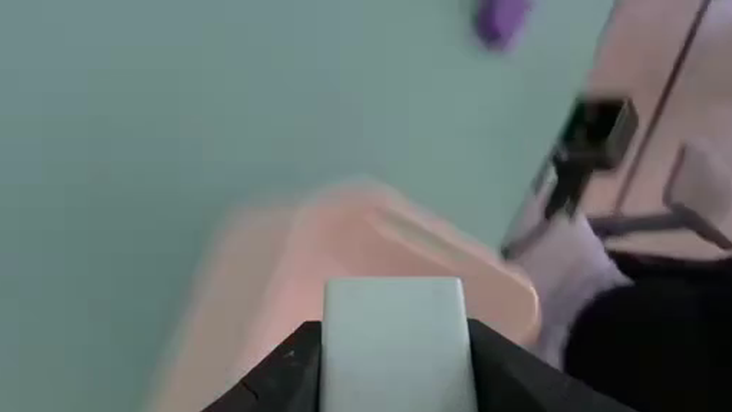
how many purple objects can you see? just one
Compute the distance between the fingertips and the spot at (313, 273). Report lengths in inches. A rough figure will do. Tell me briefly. roughly 5 inches
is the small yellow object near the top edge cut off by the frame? yes, but it's purple, not yellow
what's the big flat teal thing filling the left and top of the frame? It looks like a tabletop or similar flat work surface.
